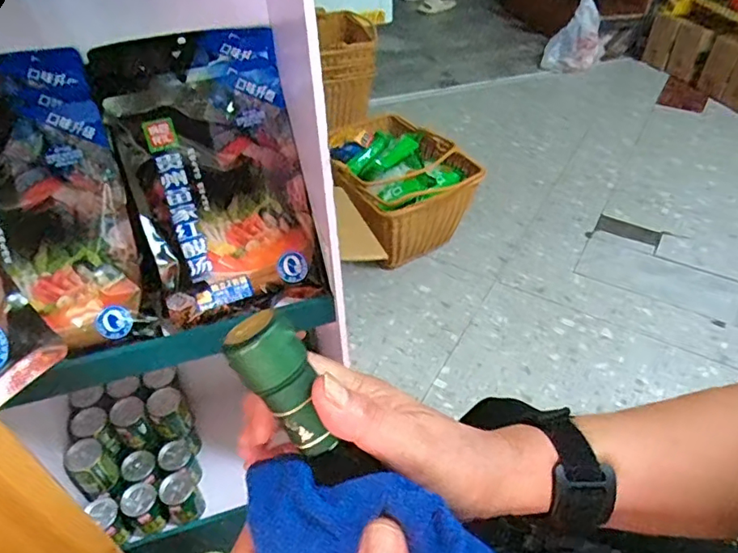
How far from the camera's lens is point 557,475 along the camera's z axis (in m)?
0.269

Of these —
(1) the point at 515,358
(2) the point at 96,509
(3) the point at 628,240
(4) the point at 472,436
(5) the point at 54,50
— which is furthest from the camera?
(3) the point at 628,240

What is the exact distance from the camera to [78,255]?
54.0cm

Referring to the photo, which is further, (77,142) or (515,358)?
(515,358)

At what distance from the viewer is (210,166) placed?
1.940ft

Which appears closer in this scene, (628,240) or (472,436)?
(472,436)

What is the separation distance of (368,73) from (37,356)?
1.866 m

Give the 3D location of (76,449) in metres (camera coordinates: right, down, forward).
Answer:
(-0.409, 0.242, 0.752)

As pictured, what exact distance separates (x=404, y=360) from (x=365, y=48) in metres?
1.241

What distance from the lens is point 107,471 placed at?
763 mm

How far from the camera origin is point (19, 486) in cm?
42.1

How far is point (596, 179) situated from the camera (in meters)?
1.886

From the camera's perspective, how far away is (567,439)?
0.923ft

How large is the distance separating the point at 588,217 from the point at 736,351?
0.602m

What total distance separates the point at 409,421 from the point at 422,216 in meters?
1.187

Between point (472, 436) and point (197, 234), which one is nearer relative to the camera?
point (472, 436)

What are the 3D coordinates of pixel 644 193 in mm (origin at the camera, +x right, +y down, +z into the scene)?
(912, -275, 1779)

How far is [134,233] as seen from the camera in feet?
1.863

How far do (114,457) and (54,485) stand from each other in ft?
1.293

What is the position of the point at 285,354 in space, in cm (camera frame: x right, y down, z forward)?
(-3.4, 3.1, 21.6)

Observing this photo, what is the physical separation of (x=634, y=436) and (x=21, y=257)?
54.5cm

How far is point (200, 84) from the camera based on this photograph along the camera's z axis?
0.584m

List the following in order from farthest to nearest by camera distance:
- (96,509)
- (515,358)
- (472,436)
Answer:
1. (515,358)
2. (96,509)
3. (472,436)
